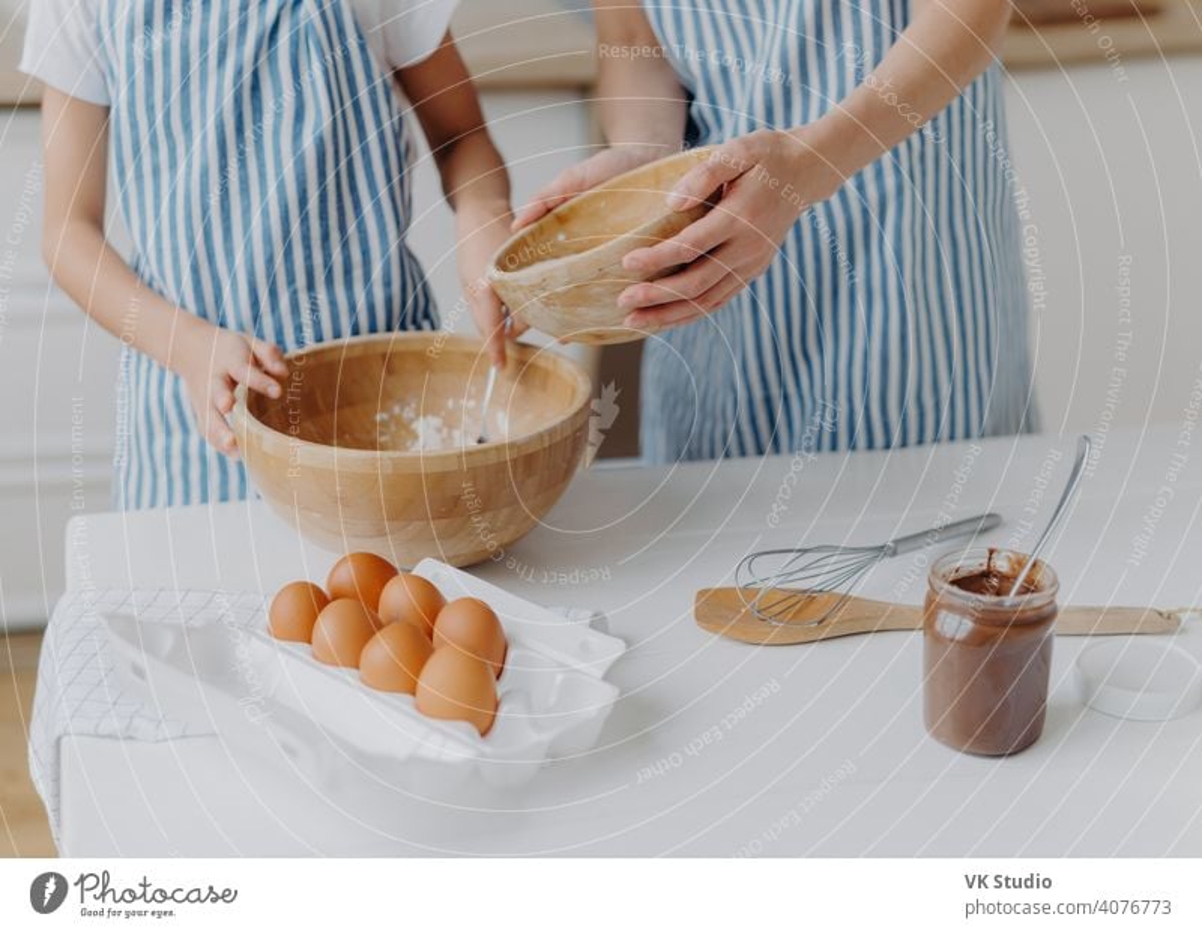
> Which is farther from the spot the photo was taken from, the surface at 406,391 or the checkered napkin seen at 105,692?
That's the surface at 406,391.
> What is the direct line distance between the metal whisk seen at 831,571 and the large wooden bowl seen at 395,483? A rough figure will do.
Roughly 0.3 meters.
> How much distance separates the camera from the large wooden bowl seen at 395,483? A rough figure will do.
Depth: 1.2 meters.
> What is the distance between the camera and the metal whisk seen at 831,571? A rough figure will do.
It's roughly 1.3 meters from the lens.
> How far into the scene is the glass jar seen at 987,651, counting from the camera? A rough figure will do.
1.1 meters or so.
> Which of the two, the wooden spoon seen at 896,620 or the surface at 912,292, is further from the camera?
That's the surface at 912,292.
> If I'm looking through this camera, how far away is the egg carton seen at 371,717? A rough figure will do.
The egg carton seen at 371,717 sits about 1.1 meters away.
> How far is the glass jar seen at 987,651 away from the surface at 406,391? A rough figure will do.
approx 0.5 meters
